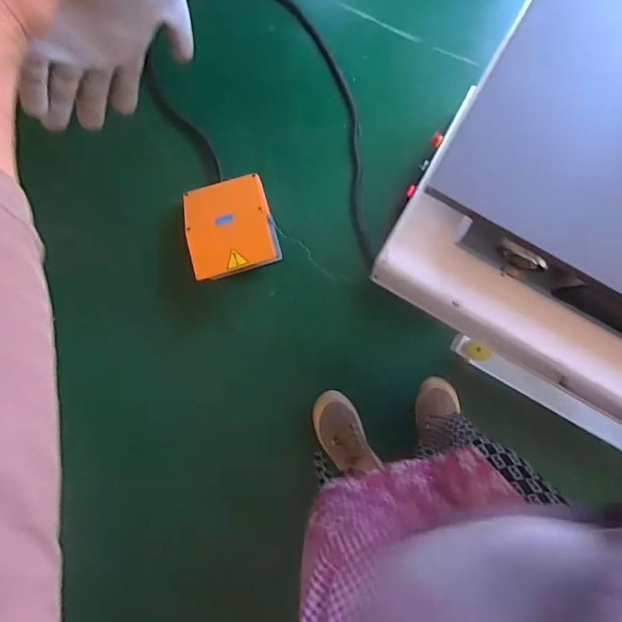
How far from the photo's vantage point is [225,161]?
1187 mm

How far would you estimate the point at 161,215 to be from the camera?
3.749ft

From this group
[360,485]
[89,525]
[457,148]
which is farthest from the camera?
[89,525]

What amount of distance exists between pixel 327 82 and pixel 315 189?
0.930ft

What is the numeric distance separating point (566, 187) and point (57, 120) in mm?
376

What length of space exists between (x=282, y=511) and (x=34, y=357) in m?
1.15

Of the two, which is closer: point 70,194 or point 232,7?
point 70,194

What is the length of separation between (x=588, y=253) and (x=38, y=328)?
346 mm

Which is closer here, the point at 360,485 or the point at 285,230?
the point at 360,485

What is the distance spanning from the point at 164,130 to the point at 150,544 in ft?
2.99

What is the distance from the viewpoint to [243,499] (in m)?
1.26

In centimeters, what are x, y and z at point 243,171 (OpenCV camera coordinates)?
(-16.2, -34.6, 119.1)

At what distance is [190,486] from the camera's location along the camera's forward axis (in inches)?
47.87

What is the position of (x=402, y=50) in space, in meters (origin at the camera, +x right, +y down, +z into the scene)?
(0.238, -0.679, 1.175)

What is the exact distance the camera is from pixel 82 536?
1.08m

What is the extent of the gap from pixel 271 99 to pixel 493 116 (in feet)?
3.26

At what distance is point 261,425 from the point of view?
1.30 meters

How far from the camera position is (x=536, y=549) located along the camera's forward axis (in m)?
0.14

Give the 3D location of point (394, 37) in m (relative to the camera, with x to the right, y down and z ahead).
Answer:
(0.217, -0.716, 1.180)

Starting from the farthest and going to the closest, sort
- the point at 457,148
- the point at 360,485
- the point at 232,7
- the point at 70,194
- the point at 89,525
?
the point at 232,7 → the point at 89,525 → the point at 70,194 → the point at 360,485 → the point at 457,148

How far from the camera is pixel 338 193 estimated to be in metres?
1.17

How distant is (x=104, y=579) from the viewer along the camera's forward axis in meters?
1.11

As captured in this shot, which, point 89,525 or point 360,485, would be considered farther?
point 89,525
